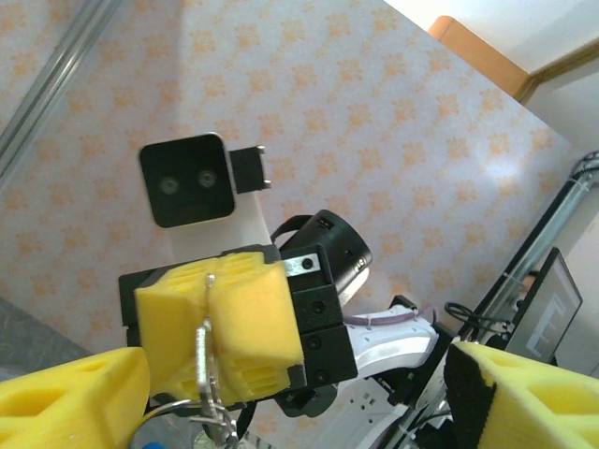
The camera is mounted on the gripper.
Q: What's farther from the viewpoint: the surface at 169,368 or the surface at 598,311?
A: surface at 598,311
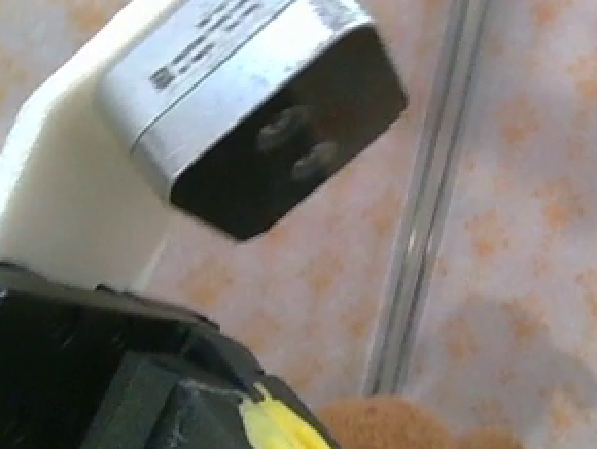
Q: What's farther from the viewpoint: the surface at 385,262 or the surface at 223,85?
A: surface at 385,262
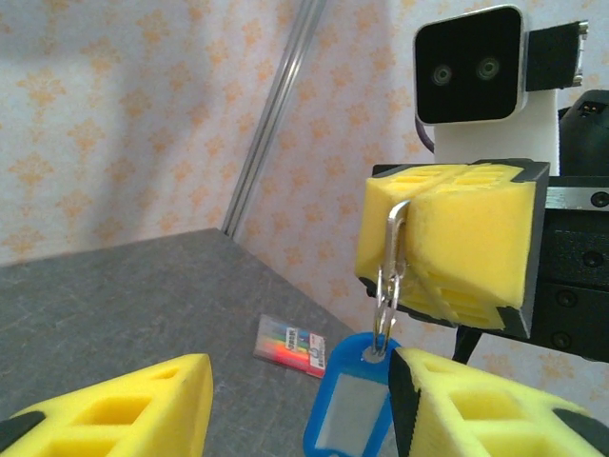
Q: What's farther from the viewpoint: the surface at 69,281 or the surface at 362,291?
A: surface at 362,291
